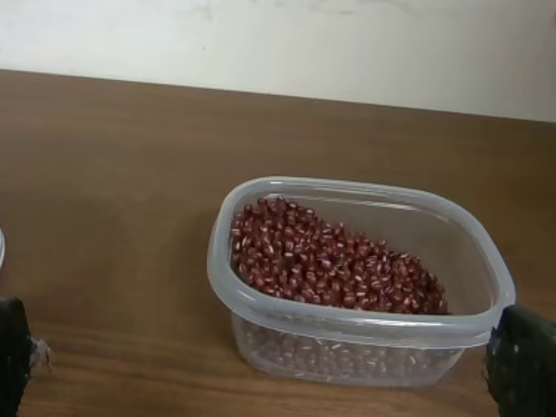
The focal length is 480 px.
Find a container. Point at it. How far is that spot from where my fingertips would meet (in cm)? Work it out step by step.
Where the fingertips would meet: pixel (265, 325), depth ≈ 9.5 cm
Container: pixel (324, 343), depth ≈ 24.3 cm
Forward = object depth − fingertip depth = 24.3 − 9.5 = 14.8 cm
Right of the fingertips ≈ 3.0 cm
Down from the fingertips ≈ 6.4 cm
Distance = √(forward² + right² + down²) = √(14.8² + 3.0² + 6.4²) = 16.4 cm
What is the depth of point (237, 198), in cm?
29.4
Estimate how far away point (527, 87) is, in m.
0.62
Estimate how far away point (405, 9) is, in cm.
57.5
